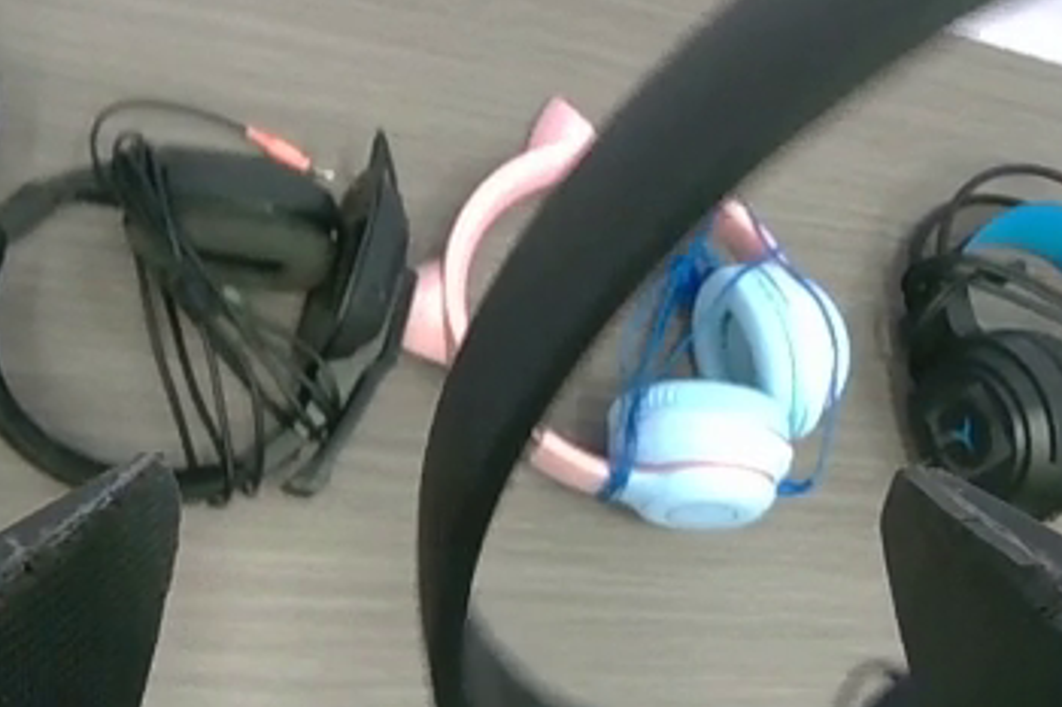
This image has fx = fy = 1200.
The earcup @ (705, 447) sits toward which compass direction, west or east, if this photo was taken with the camera level and looking north? east
Which image half, right or left, should the arm drop a lid in so it is on the other side from the earcup? left
